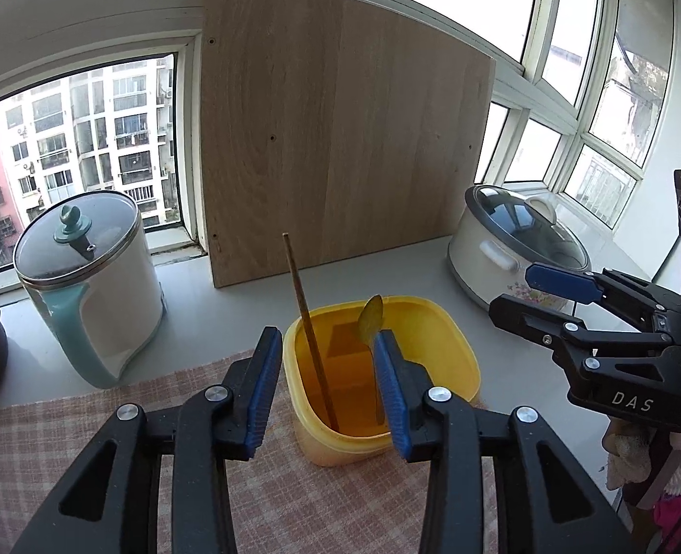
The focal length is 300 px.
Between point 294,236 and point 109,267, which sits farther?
point 294,236

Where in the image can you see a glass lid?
(48, 247)

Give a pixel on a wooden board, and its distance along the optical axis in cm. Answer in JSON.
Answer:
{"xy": [340, 137], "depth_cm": 38.3}

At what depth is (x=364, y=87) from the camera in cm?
35.5

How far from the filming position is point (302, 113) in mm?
336

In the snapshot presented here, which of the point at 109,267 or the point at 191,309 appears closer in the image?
the point at 109,267

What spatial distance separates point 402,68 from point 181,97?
319 millimetres

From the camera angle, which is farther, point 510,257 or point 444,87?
point 444,87

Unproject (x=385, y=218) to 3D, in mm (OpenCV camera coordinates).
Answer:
(79, -102, 515)

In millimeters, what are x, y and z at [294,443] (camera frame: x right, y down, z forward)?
(-46, 173, 276)

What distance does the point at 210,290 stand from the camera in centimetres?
40.5

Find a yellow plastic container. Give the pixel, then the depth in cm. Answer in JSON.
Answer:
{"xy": [452, 343], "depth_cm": 24.3}

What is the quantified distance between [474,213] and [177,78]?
481mm

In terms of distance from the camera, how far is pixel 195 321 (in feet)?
1.18

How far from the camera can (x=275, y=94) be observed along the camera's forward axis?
304mm

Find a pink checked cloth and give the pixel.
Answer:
(80, 421)

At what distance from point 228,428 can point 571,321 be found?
0.500ft

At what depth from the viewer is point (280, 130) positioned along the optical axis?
0.33 m

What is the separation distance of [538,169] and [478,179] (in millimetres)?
599

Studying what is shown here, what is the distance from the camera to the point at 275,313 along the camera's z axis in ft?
1.32

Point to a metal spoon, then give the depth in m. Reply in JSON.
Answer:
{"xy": [370, 319], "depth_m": 0.260}

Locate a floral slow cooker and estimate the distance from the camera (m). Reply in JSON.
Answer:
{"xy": [516, 250], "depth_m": 0.376}

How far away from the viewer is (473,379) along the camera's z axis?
0.21m
